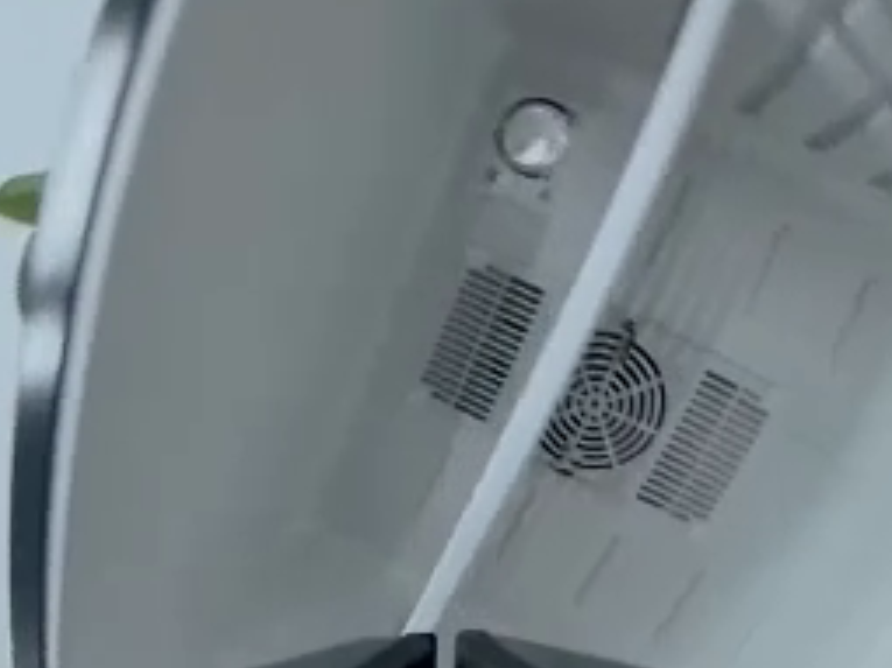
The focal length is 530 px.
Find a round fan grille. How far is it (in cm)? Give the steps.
Position in the image: (603, 396)
Opposite edges: (584, 469), (641, 349)
Size in pixels = √((641 - 584)² + (469 - 349)²) = 133 px
Actual size ≈ 8.0 cm
Distance = focal length · actual size / size in pixels = 530 · 8.0 / 133 = 31.9 cm
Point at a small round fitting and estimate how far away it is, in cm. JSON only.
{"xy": [533, 138], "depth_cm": 26.1}
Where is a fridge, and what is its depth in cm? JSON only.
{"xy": [250, 236], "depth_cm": 16.4}
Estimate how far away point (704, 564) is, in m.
0.32
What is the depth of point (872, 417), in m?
0.27
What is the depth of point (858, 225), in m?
0.24
